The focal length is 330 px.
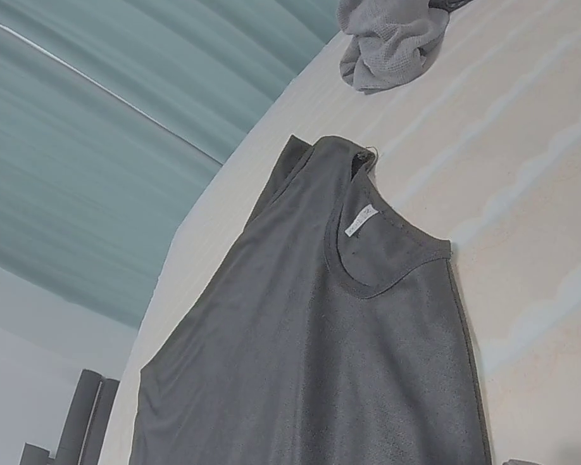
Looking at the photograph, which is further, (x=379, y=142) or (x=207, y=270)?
(x=207, y=270)

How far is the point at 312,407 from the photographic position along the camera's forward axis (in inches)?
7.50

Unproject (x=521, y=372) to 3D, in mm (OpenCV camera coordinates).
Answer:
(99, 57, 110)

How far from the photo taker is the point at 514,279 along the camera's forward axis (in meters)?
0.139

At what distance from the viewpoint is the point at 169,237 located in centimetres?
212.3

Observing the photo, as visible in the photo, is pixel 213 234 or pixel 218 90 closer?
pixel 213 234

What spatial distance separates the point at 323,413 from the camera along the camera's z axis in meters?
0.182

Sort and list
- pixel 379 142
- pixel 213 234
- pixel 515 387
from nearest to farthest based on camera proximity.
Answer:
1. pixel 515 387
2. pixel 379 142
3. pixel 213 234

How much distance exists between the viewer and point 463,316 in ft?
0.490

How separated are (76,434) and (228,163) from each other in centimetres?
196.5

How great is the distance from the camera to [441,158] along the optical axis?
0.795 ft

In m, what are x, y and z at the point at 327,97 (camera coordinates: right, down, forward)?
(0.066, -0.267, 0.639)

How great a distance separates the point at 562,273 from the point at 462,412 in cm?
8.1

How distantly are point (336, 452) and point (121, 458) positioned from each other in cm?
64.9

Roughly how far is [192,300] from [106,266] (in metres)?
1.995

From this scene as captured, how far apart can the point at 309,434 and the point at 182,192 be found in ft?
6.224

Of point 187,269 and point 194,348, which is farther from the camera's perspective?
point 187,269

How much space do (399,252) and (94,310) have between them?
294.0 centimetres

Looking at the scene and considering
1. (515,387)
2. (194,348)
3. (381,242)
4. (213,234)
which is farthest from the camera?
(213,234)

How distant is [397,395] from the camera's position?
5.82 inches

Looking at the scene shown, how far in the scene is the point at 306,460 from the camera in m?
0.165

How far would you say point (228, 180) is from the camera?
1.041 m

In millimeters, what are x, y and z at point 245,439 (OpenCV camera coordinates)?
(-42, 166, 235)
